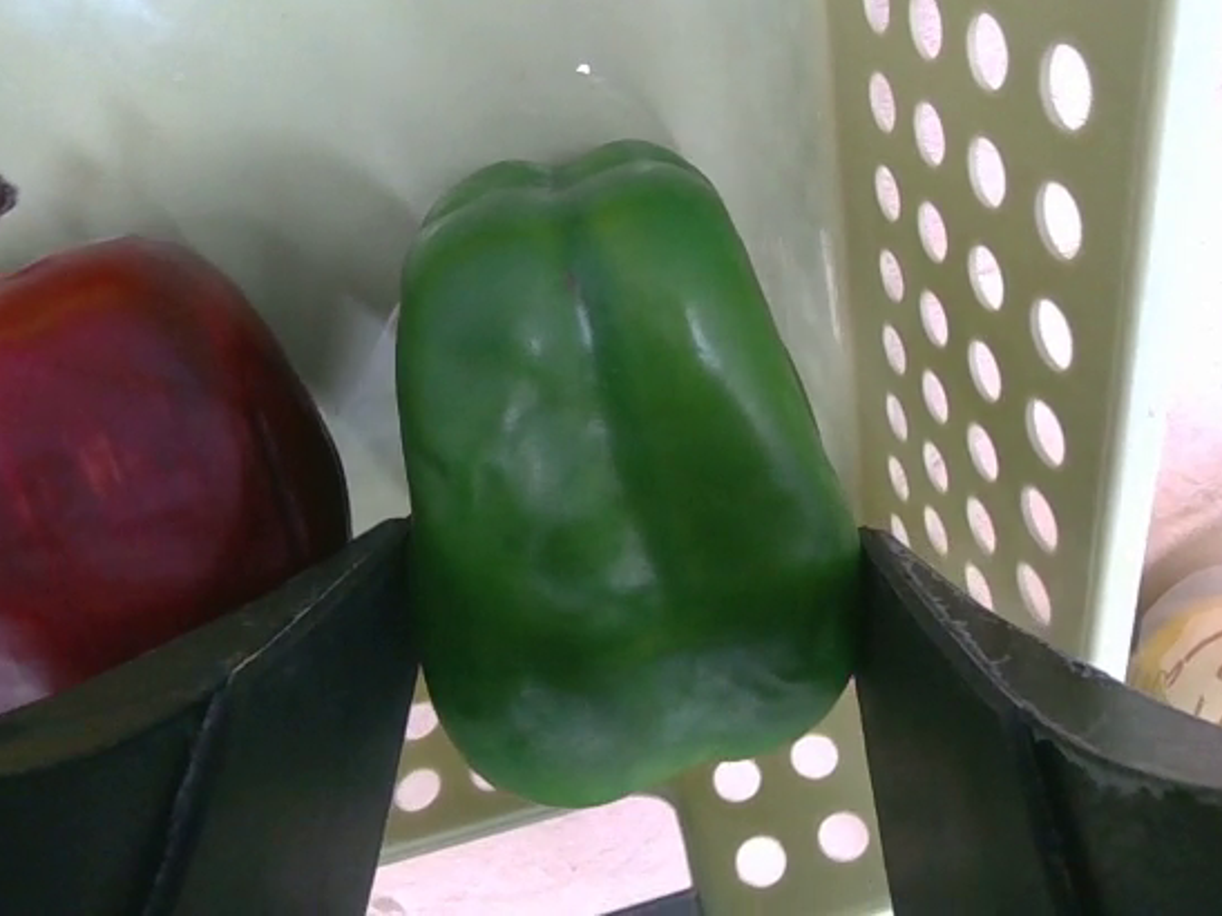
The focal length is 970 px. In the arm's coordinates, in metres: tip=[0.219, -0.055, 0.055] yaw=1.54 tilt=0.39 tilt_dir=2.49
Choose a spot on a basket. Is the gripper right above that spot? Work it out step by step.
Basket: at (275, 27)
Where the gripper would land: (639, 543)
Error right in the picture ≈ -0.044 m
Error up in the picture ≈ 0.070 m
Picture right, in the arm's axes = (cos(yaw), sin(yaw)) = (cos(1.54), sin(1.54)) = (0.031, 1.000)
Picture up, in the arm's axes = (-sin(yaw), cos(yaw)) = (-1.000, 0.031)
Move = error right * picture right + error up * picture up = -0.044 * (0.031, 1.000) + 0.070 * (-1.000, 0.031) = (-0.071, -0.042) m
Target = tip + move = (0.219, -0.055) + (-0.071, -0.042) = (0.148, -0.097) m
Distance to move = sqrt((-0.071)^2 + (-0.042)^2) = 0.082 m
Lined up (within 0.02 m)? 0.082 >= 0.02, so no
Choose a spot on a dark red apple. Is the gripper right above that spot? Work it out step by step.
Dark red apple: at (32, 459)
Where the gripper would land: (639, 543)
Error right in the picture ≈ -0.072 m
Error up in the picture ≈ 0.032 m
Picture right, in the arm's axes = (cos(yaw), sin(yaw)) = (cos(1.54), sin(1.54)) = (0.031, 1.000)
Picture up, in the arm's axes = (-sin(yaw), cos(yaw)) = (-1.000, 0.031)
Move = error right * picture right + error up * picture up = -0.072 * (0.031, 1.000) + 0.032 * (-1.000, 0.031) = (-0.034, -0.071) m
Target = tip + move = (0.219, -0.055) + (-0.034, -0.071) = (0.185, -0.126) m
Distance to move = sqrt((-0.034)^2 + (-0.071)^2) = 0.079 m
Lined up (within 0.02 m)? 0.079 >= 0.02, so no
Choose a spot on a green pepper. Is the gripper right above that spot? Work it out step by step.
Green pepper: at (631, 514)
Where the gripper would land: (639, 543)
Error right in the picture ≈ -0.004 m
Error up in the picture ≈ 0.020 m
Picture right, in the arm's axes = (cos(yaw), sin(yaw)) = (cos(1.54), sin(1.54)) = (0.031, 1.000)
Picture up, in the arm's axes = (-sin(yaw), cos(yaw)) = (-1.000, 0.031)
Move = error right * picture right + error up * picture up = -0.004 * (0.031, 1.000) + 0.020 * (-1.000, 0.031) = (-0.020, -0.003) m
Target = tip + move = (0.219, -0.055) + (-0.020, -0.003) = (0.199, -0.058) m
Distance to move = sqrt((-0.020)^2 + (-0.003)^2) = 0.02022 m
Lined up (within 0.02 m)? 0.02022 >= 0.02, so no
